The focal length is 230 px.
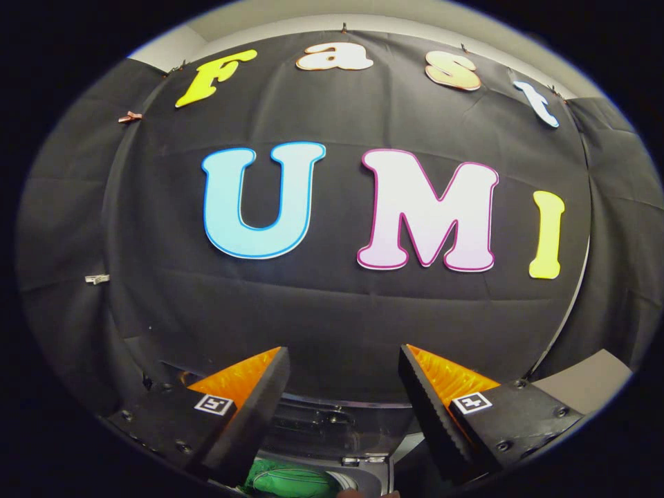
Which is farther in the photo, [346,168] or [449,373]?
[346,168]

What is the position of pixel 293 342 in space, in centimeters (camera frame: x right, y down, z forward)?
(-10.2, 27.3, 53.3)

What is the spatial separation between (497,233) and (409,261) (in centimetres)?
26.3

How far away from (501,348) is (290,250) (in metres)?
0.71

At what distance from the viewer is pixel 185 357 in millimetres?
575

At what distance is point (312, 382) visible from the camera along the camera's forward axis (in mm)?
541

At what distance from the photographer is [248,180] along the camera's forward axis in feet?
1.68

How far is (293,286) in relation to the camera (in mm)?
523

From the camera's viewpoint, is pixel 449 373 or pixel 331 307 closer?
pixel 449 373

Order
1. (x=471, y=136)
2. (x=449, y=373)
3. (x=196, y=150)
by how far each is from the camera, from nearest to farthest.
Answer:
(x=449, y=373), (x=471, y=136), (x=196, y=150)

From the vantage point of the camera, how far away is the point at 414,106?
0.47 metres

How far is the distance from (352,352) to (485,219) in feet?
1.70

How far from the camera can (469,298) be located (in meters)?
0.49

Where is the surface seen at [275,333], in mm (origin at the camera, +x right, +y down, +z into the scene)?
(-148, 248, 535)

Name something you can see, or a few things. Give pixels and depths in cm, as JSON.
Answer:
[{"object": "black booth wall", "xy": [341, 304], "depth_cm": 51.8}, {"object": "washing machine", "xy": [320, 422], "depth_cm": 17.7}]

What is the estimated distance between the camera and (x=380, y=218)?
49.9 cm

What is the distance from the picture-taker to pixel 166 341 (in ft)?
1.89

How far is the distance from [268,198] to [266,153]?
0.14 metres
